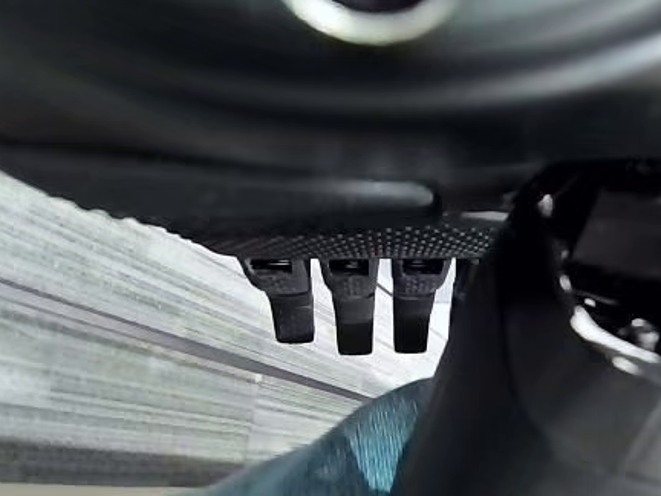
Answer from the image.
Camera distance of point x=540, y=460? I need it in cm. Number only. 6.4
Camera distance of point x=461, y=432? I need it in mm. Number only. 75
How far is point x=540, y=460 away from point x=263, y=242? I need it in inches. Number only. 2.5
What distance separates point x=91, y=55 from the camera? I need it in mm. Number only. 57
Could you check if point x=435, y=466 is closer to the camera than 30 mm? no
